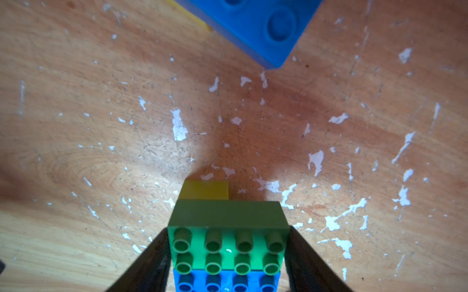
**Question:** Robot, is the small blue lego brick seen at x=199, y=281 under 0.5 inches from your finger tips?
**Answer:** no

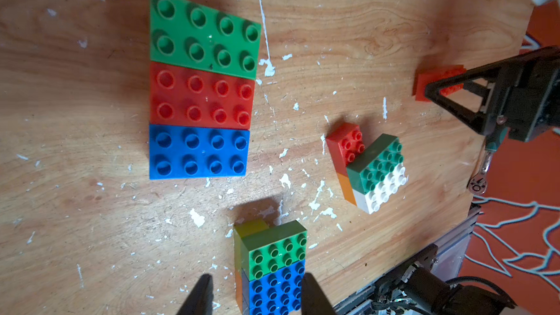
**Question:** Robot, is the blue brick seen at x=188, y=151 under 1.7 inches from your finger tips?
**Answer:** no

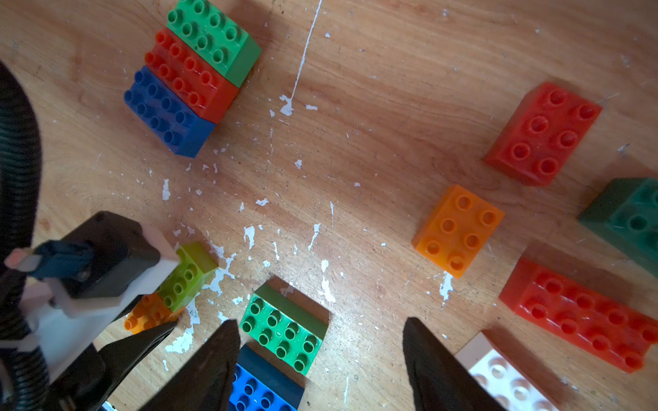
**Question:** Robot, is the orange brick seen at x=458, y=228 under 9 inches from your finger tips?
**Answer:** yes

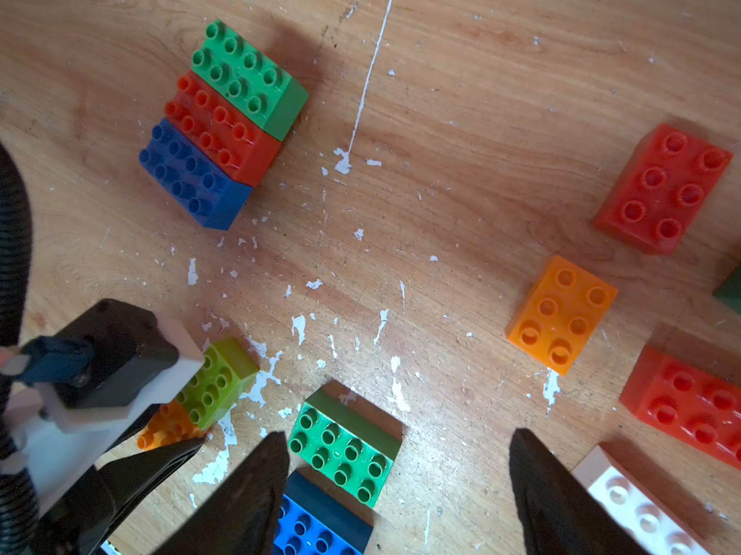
**Question:** Robot, is the orange brick seen at x=562, y=311 under 6.4 inches from your finger tips?
**Answer:** yes

